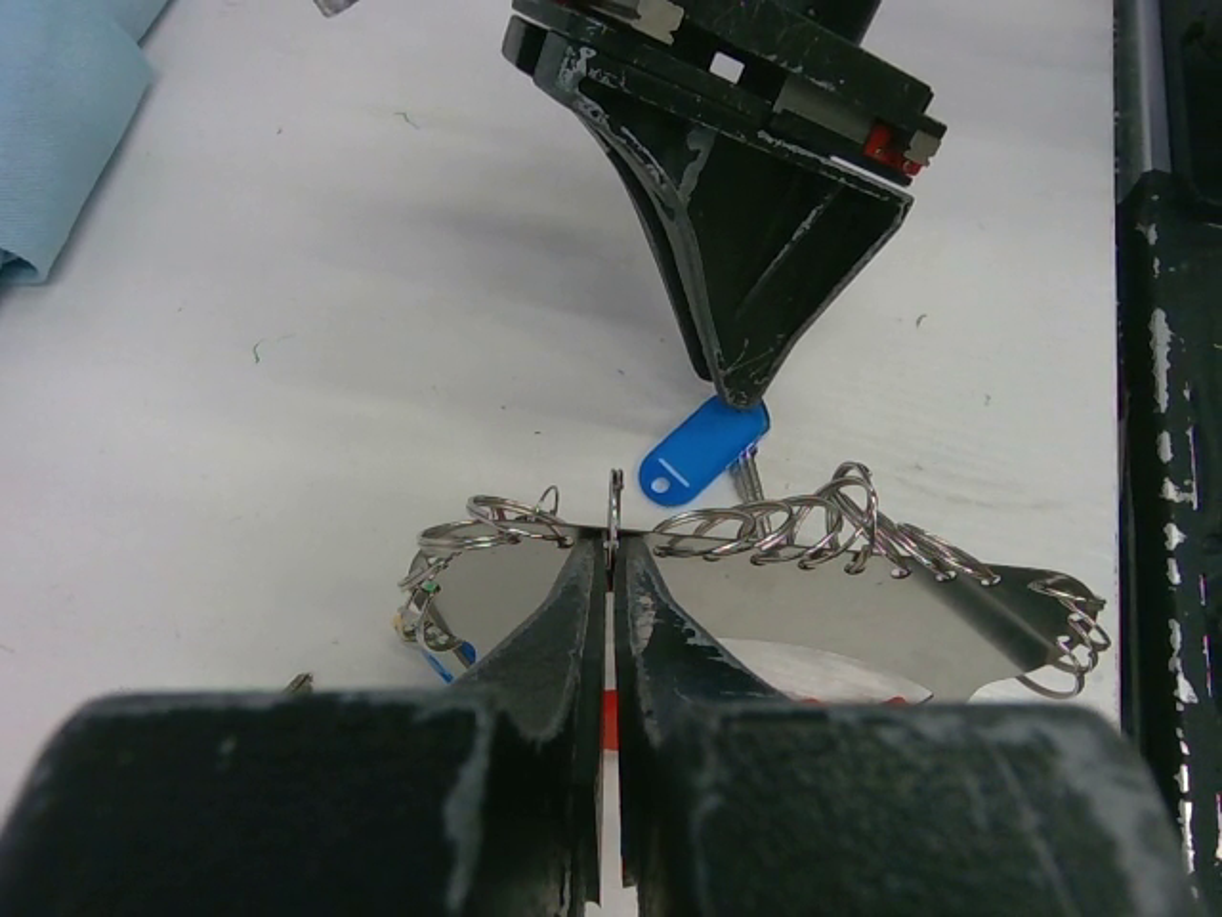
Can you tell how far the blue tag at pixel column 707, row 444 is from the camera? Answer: ~9.7 inches
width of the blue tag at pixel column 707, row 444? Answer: ~0.8 inches
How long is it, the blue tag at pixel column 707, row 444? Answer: ~1.7 inches
